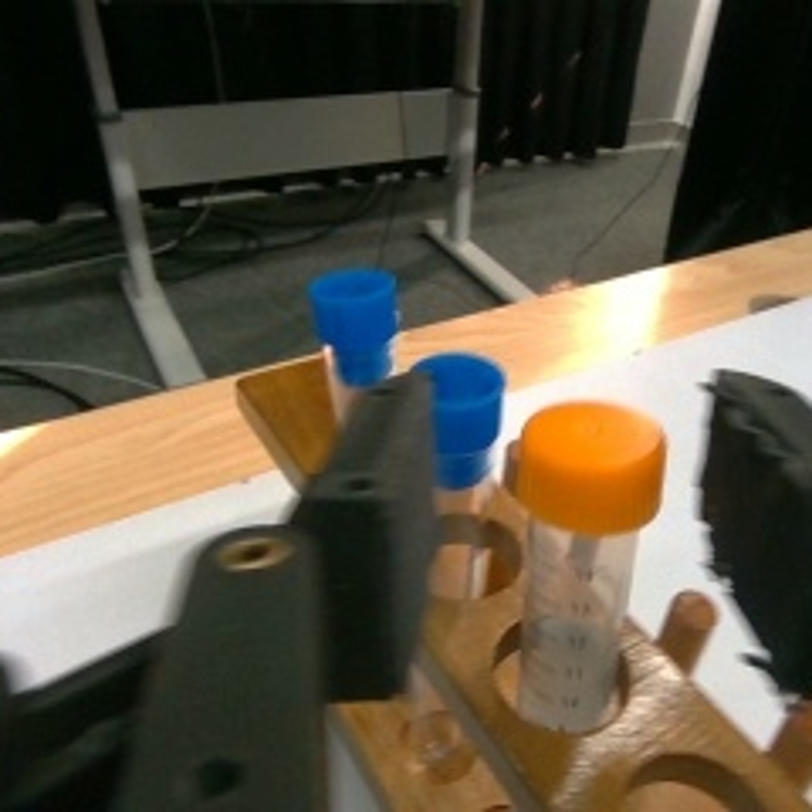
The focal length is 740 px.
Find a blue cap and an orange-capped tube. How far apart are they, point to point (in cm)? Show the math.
Blue cap: at (465, 377), depth ~ 10.7 cm
Orange-capped tube: at (590, 444), depth ~ 10.2 cm
Difference across the image ~ 2.0 cm
Depth difference = 10.7 - 10.2 = 0.5 cm
Distance = sqrt(difference across the image**2 + depth difference**2) = sqrt(2.0**2 + 0.5**2) = 2.1 cm
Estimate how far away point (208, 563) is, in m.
0.069
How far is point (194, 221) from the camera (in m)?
1.858
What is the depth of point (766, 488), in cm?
8.3
